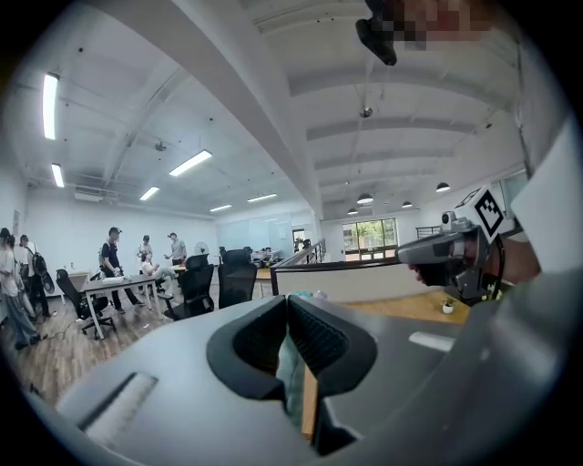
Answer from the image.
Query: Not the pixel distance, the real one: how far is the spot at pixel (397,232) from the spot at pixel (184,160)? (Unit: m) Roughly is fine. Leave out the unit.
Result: 8.7
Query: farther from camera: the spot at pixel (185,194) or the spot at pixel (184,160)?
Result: spot at pixel (185,194)
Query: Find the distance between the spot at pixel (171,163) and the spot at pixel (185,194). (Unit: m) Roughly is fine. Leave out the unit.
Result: 2.4
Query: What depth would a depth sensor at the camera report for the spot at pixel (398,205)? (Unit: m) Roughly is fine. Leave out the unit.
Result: 5.7
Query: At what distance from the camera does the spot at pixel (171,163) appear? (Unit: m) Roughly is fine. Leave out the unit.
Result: 2.9
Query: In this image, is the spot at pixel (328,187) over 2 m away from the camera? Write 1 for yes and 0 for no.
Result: 1
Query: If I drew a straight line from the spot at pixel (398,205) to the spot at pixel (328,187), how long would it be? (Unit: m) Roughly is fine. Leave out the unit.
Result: 3.7
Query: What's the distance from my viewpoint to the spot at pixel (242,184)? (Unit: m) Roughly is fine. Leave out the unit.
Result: 5.3
